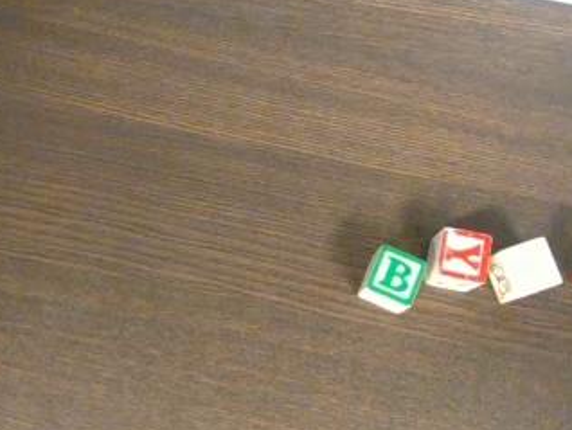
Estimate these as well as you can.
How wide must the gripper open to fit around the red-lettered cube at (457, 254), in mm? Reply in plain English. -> The span of the red-lettered cube at (457, 254) from edge to edge is 35 mm.
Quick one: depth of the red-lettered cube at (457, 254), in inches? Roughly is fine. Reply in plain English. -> From where the picture was taken, the red-lettered cube at (457, 254) is about 14 in away.
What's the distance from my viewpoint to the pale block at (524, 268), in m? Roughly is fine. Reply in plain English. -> From the lens, the pale block at (524, 268) is about 0.35 m away.
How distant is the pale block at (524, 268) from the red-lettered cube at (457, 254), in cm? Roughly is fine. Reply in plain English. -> Going straight from the red-lettered cube at (457, 254) to the pale block at (524, 268) covers 4 cm.
